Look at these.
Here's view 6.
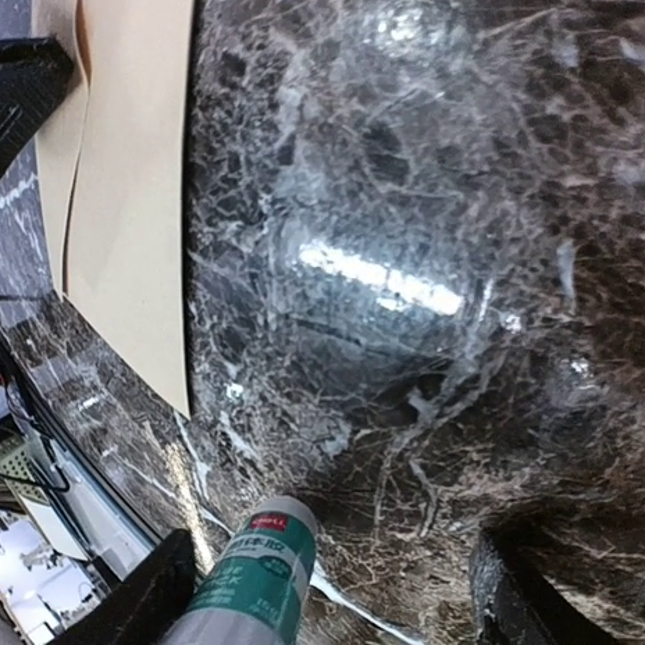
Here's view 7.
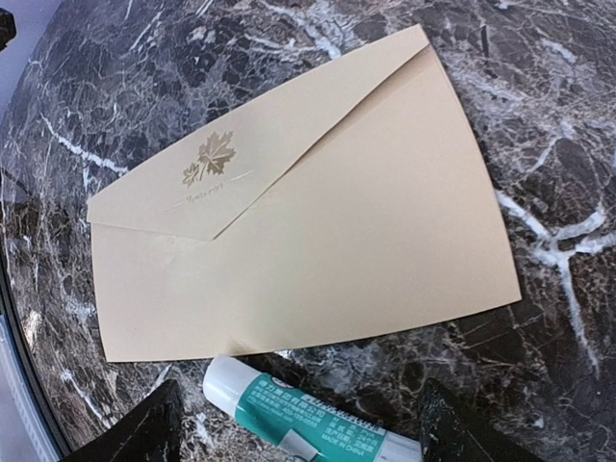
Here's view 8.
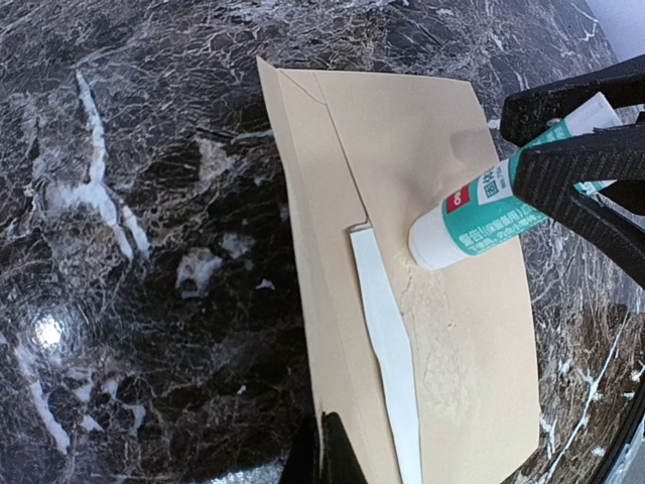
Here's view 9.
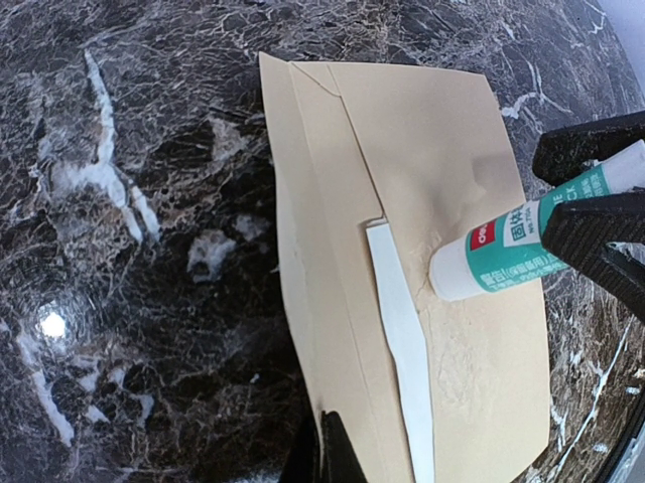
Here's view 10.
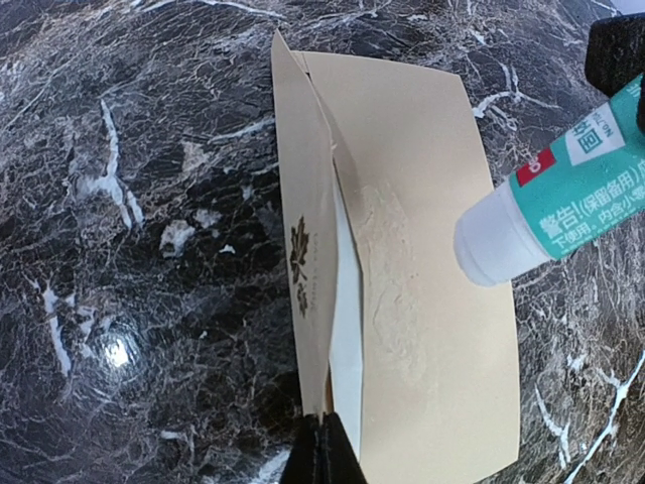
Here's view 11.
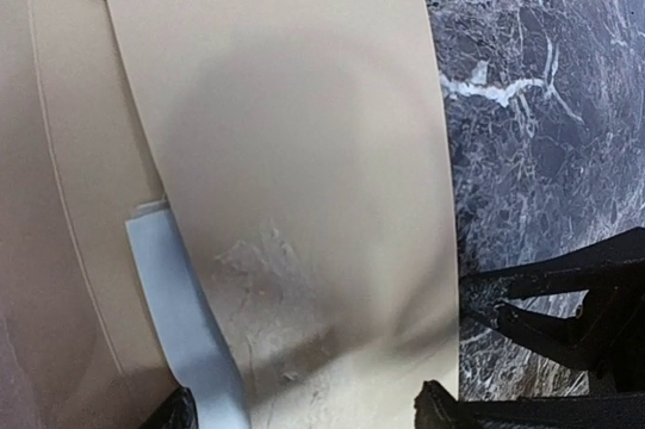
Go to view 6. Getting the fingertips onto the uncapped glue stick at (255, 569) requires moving 0.017 meters to the left, 0.002 meters down and 0.003 meters back.
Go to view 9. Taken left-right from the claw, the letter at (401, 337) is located 0.029 meters to the right.
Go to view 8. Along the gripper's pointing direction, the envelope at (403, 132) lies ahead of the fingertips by 0.081 meters.
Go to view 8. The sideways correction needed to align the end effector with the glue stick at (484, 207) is 0.049 meters to the right.
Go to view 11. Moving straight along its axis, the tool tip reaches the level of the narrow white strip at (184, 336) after 0.007 meters.
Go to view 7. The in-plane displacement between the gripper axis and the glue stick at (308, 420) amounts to 0.003 meters to the right and 0.012 meters down.
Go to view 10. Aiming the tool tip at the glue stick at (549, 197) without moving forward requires 0.045 meters to the right and 0.072 meters up.
